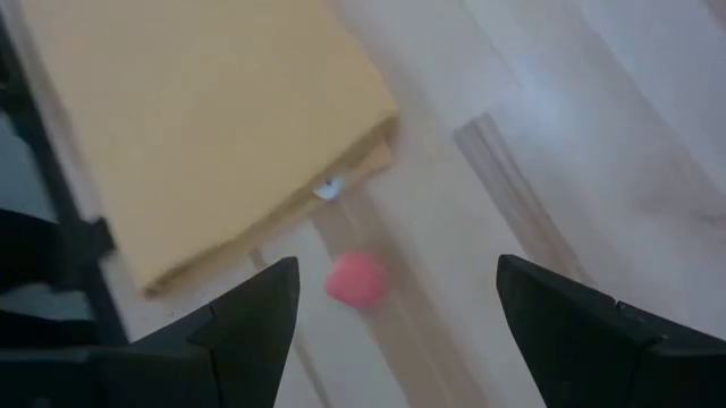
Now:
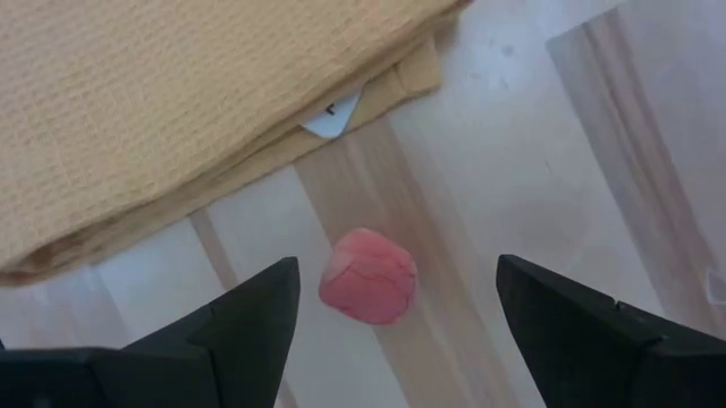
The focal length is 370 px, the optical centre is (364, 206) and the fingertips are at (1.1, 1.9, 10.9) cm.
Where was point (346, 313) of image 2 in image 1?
[341, 301]
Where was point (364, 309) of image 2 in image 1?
[350, 296]
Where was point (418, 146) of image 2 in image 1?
[382, 200]
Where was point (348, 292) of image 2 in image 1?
[340, 286]
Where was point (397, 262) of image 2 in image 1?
[375, 272]
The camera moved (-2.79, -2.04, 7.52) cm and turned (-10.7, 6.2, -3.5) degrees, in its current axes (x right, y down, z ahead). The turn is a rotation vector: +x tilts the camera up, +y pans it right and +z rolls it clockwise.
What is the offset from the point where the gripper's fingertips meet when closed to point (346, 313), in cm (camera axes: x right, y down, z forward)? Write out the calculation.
In image 1: (341, 301)
Lens distortion: small
Without the rotation = (341, 301) rotated by (10.7, -6.2, 3.5) degrees = (298, 228)
Disparity in y = 228 − 313 = -85 px
Pixels from centre = 228 − 206 = 22 px
Depth = (focal length × move down − pixels from centre × move ahead) / disparity = (370 × (-2.04) − 22 × 7.52) / (-85) = (-754.8 − 165.44) / (-85) = -920.24 / (-85) = 10.8 cm
Right of the camera = (x − centre x) × depth / focal length = (346 − 364) × 10.8 / 370 = -0.5 cm
Down from the camera = (y − centre y) × depth / focal length = (313 − 206) × 10.8 / 370 = 3.1 cm
From the fingertips = (right, down, depth) − fingertips = (-0.5, 3.1, 10.8) − (1.1, 1.9, 10.9) = (-1.6, 1.2, -0.1) cm
Would the fingertips close on that exact spot? maybe
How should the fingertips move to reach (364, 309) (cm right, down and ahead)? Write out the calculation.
In image 1: (350, 296)
Lens distortion: small
Without the rotation = (350, 296) rotated by (10.7, -6.2, 3.5) degrees = (307, 224)
Disparity in y = 224 − 309 = -85 px
Pixels from centre = 224 − 206 = 18 px
Depth = (focal length × move down − pixels from centre × move ahead) / disparity = (370 × (-2.04) − 18 × 7.52) / (-85) = (-754.8 − 135.36) / (-85) = -890.16 / (-85) = 10.5 cm
Right of the camera = (x − centre x) × depth / focal length = (364 − 364) × 10.5 / 370 = 0.0 cm
Down from the camera = (y − centre y) × depth / focal length = (309 − 206) × 10.5 / 370 = 2.9 cm
From the fingertips = (right, down, depth) − fingertips = (0.0, 2.9, 10.5) − (1.1, 1.9, 10.9) = (-1.1, 1.0, -0.4) cm
Would the fingertips close on that exact spot? yes
